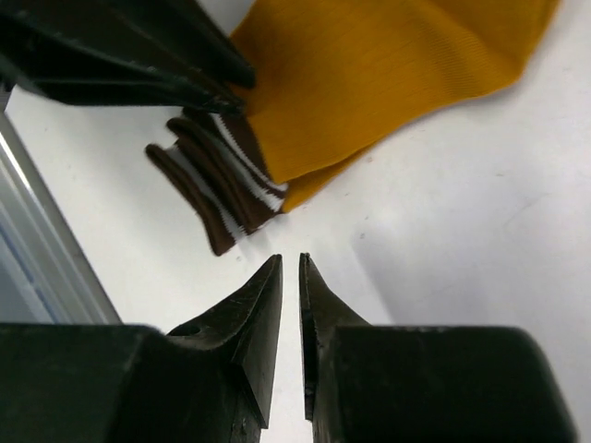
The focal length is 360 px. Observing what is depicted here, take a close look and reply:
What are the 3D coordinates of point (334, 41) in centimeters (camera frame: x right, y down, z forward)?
(1.4, -7.8, 15.8)

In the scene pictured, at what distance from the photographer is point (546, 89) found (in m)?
0.141

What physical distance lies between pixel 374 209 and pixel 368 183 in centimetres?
1.4

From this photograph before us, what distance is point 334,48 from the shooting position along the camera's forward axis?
15.8 cm

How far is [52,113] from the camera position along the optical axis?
24.4cm

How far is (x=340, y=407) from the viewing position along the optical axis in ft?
0.102

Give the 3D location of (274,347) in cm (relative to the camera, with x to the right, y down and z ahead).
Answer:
(-1.0, 4.6, 13.1)

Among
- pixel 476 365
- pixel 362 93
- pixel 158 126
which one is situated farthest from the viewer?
pixel 158 126

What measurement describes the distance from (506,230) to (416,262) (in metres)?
0.044

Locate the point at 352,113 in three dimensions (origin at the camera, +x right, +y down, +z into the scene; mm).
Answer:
(22, -48, 165)

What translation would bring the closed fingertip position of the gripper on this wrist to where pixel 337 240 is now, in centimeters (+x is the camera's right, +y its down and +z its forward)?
(2.4, -0.7, 4.7)

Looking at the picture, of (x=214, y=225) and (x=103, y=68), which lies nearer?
(x=103, y=68)

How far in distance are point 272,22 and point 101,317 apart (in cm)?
26.7

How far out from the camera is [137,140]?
225 millimetres

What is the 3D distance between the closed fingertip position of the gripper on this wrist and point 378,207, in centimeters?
5.9

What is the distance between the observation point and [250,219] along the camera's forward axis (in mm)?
195

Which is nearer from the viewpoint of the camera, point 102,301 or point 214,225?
point 214,225

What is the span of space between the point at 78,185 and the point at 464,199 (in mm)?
254

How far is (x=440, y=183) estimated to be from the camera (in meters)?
0.167

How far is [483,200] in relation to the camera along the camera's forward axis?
16.3cm

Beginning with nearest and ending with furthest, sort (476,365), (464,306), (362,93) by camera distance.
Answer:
(476,365) < (362,93) < (464,306)

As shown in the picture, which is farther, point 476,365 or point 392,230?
point 392,230

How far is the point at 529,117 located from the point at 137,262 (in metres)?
0.253

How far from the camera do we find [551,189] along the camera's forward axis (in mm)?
151

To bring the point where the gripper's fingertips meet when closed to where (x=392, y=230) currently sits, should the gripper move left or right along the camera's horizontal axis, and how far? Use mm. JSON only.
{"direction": "right", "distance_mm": 50}

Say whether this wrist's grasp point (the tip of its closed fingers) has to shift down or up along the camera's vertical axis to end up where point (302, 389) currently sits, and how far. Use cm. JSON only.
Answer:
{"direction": "down", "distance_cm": 9.7}

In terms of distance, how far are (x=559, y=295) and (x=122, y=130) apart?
25.5cm
